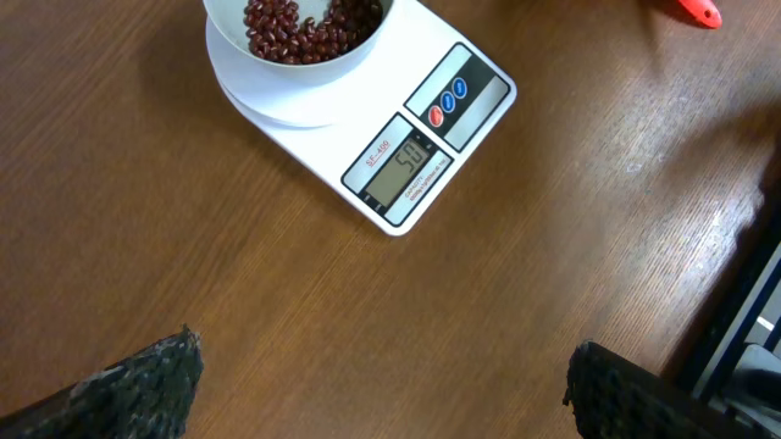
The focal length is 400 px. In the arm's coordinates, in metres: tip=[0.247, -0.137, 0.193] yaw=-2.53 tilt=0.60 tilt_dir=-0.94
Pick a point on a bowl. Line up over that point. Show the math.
Bowl: pixel (319, 73)
Going straight down, the gripper lands at: (392, 305)
Offset right in the image ≈ -0.046 m
Offset up in the image ≈ 0.145 m
Image right, in the arm's axes = (cos(yaw), sin(yaw)) = (cos(-2.53), sin(-2.53)) = (-0.819, -0.574)
Image up, in the arm's axes = (-sin(yaw), cos(yaw)) = (0.574, -0.819)
Move = offset right * image right + offset up * image up = -0.046 * (-0.819, -0.574) + 0.145 * (0.574, -0.819) = (0.121, -0.092) m
Goal = tip + move = (0.247, -0.137) + (0.121, -0.092) = (0.368, -0.229) m
Length of the move = sqrt(0.121^2 + (-0.092)^2) = 0.152 m
Lined up before the move (within 0.02 m)? 0.152 >= 0.02, so no
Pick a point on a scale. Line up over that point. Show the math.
Scale: pixel (383, 129)
Going straight down, the gripper lands at: (392, 305)
Offset right in the image ≈ -0.007 m
Offset up in the image ≈ 0.128 m
Image right, in the arm's axes = (cos(yaw), sin(yaw)) = (cos(-2.53), sin(-2.53)) = (-0.819, -0.574)
Image up, in the arm's axes = (-sin(yaw), cos(yaw)) = (0.574, -0.819)
Move = offset right * image right + offset up * image up = -0.007 * (-0.819, -0.574) + 0.128 * (0.574, -0.819) = (0.079, -0.101) m
Goal = tip + move = (0.247, -0.137) + (0.079, -0.101) = (0.326, -0.238) m
Length of the move = sqrt(0.079^2 + (-0.101)^2) = 0.128 m
Lined up before the move (within 0.02 m)? 0.128 >= 0.02, so no
